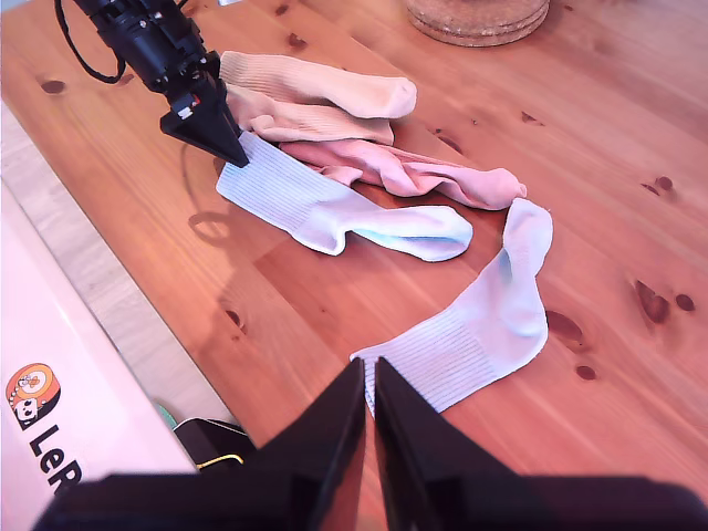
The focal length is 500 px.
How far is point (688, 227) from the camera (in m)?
0.447
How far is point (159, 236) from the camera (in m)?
0.463
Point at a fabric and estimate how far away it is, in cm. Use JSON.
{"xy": [315, 209], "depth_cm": 46.1}
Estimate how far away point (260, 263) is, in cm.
44.3
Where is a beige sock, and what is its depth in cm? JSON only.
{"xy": [283, 77], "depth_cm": 52.6}
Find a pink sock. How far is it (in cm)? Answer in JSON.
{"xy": [406, 174], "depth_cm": 46.3}
